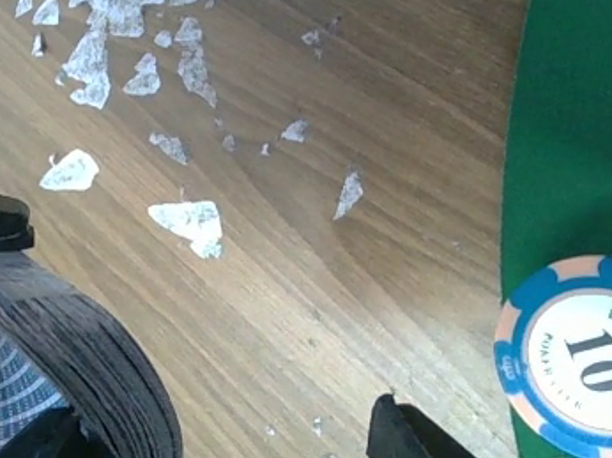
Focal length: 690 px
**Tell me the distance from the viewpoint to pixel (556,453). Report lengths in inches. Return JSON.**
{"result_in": 6.3}

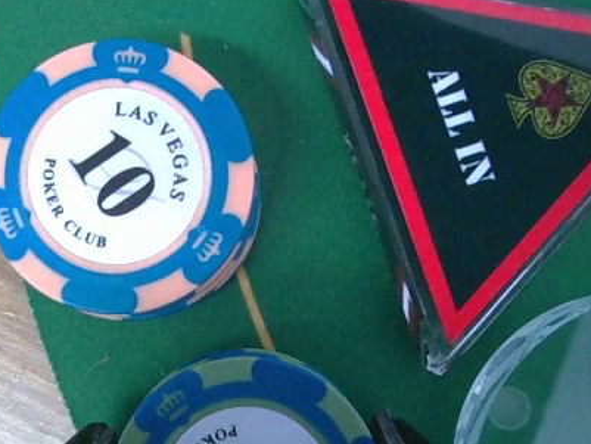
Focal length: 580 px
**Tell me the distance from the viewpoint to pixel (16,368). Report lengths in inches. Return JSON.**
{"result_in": 3.8}

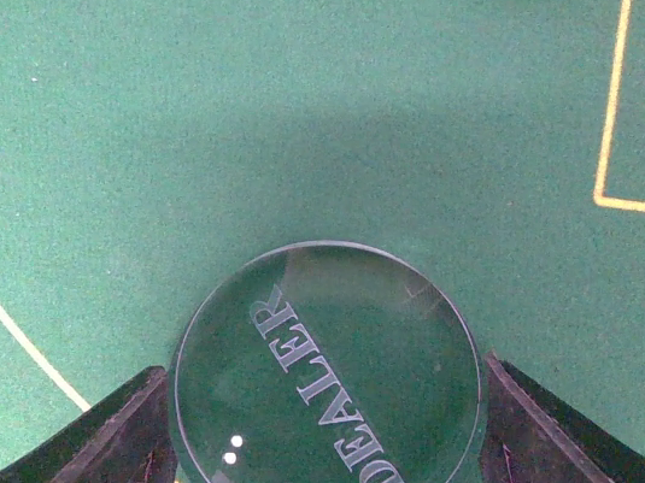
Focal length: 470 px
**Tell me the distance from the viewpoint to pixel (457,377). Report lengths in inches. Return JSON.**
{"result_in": 3.6}

